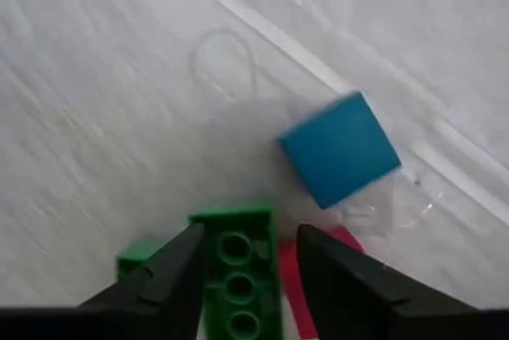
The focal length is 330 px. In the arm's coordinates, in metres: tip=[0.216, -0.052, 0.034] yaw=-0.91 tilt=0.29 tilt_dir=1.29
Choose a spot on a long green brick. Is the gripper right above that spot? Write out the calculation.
Long green brick: pixel (240, 294)
Going straight down, the gripper lands at: (255, 228)
Gap right in the picture ≈ -0.006 m
Gap up in the picture ≈ -0.027 m
Picture right, in the arm's axes = (cos(yaw), sin(yaw)) = (cos(-0.91), sin(-0.91)) = (0.614, -0.790)
Picture up, in the arm's axes = (-sin(yaw), cos(yaw)) = (0.790, 0.614)
Move = gap right * picture right + gap up * picture up = -0.006 * (0.614, -0.790) + (-0.027) * (0.790, 0.614) = (-0.025, -0.012) m
Target = tip + move = (0.216, -0.052) + (-0.025, -0.012) = (0.191, -0.064) m
Distance to move = sqrt((-0.025)^2 + (-0.012)^2) = 0.028 m
Lined up (within 0.02 m)? 0.028 >= 0.02, so no
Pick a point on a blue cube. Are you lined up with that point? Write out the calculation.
Blue cube: pixel (341, 150)
Going straight down, the gripper lands at: (255, 228)
Gap right in the picture ≈ 0.028 m
Gap up in the picture ≈ 0.029 m
Picture right, in the arm's axes = (cos(yaw), sin(yaw)) = (cos(-0.91), sin(-0.91)) = (0.614, -0.790)
Picture up, in the arm's axes = (-sin(yaw), cos(yaw)) = (0.790, 0.614)
Move = gap right * picture right + gap up * picture up = 0.028 * (0.614, -0.790) + 0.029 * (0.790, 0.614) = (0.040, -0.004) m
Target = tip + move = (0.216, -0.052) + (0.040, -0.004) = (0.256, -0.056) m
Distance to move = sqrt(0.040^2 + (-0.004)^2) = 0.040 m
Lined up (within 0.02 m)? 0.040 >= 0.02, so no
